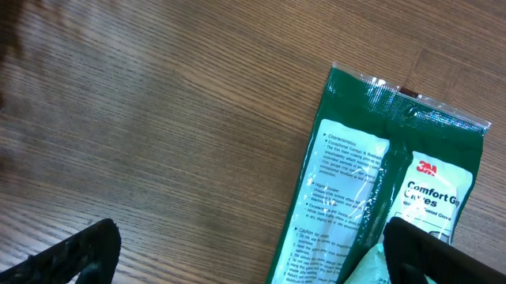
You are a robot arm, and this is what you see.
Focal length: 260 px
- depth at the green packet seen at 390,165: 18.4 cm
- the green packet seen at 390,165 horizontal side vs hand: right
